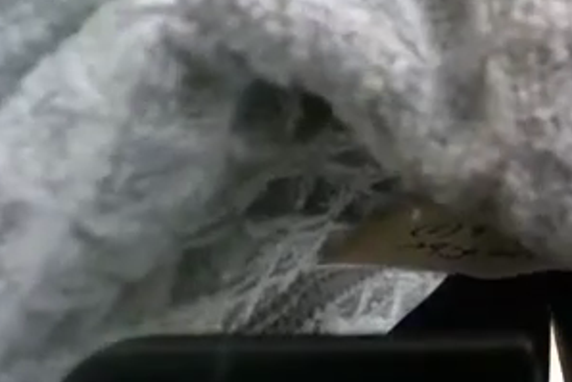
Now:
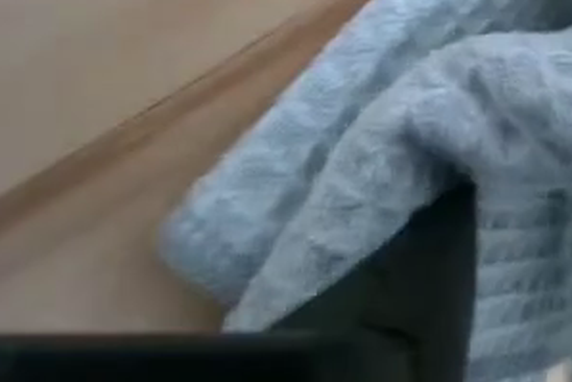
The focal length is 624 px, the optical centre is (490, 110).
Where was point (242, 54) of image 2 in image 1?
out of view
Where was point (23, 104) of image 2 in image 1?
out of view
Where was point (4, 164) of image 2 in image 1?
out of view
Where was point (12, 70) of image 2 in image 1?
out of view
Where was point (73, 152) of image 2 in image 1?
out of view
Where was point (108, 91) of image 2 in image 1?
out of view
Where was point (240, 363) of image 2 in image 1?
on the gripper
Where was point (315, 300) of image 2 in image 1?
on the gripper
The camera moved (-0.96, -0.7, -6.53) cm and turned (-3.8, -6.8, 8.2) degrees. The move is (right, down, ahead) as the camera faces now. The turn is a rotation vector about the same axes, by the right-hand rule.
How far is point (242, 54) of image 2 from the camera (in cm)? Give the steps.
Match in image 1: out of view, so can't triangulate
Estimated depth: about 9.0 cm
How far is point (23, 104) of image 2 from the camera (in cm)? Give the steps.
Match in image 1: out of view, so can't triangulate
Estimated depth: about 7.2 cm
